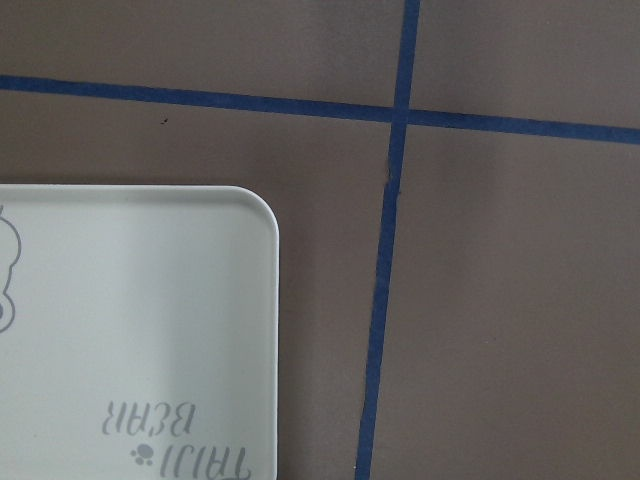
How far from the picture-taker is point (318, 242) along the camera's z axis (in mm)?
315

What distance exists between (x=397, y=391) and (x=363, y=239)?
0.351 ft

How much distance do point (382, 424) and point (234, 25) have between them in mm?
291

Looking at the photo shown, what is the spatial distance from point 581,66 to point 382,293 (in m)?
0.200

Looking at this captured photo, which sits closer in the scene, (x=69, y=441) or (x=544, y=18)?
(x=544, y=18)

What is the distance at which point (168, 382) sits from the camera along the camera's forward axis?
0.322 metres

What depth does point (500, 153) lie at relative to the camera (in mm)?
309

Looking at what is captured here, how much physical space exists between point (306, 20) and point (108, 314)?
243 millimetres

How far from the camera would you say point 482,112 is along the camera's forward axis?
30.8 centimetres

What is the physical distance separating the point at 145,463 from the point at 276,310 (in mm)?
144

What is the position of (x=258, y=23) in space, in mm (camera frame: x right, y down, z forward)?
(-42, -146, 313)

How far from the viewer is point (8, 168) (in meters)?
0.322

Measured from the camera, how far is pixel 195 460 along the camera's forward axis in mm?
323

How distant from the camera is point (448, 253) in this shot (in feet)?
1.026

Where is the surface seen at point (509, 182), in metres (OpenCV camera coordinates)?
(0.126, -0.038, 0.309)

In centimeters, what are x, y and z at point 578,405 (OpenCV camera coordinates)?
(17.5, 11.3, 31.3)

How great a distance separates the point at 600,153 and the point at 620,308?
105 mm

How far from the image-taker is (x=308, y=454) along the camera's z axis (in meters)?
0.320

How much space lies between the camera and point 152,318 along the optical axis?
321 mm
